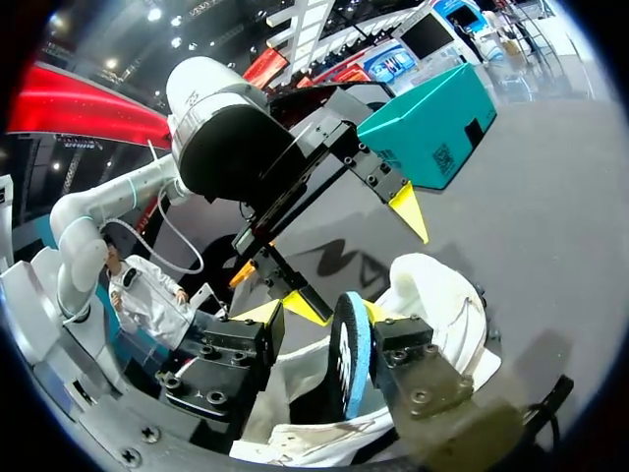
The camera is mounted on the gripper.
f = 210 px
Check: pixel (320, 62) nearer than 40 feet to camera?
(A) No
(B) Yes
Answer: (B) Yes
Quick one: depth of pixel (381, 68)?
(A) 198 feet
(B) 19 feet
(C) 91 feet
(D) 41 feet
Answer: (B) 19 feet
Depth comparison between pixel (173, 327) and pixel (384, 88): which is farther?
(A) pixel (173, 327)
(B) pixel (384, 88)
Answer: (B) pixel (384, 88)
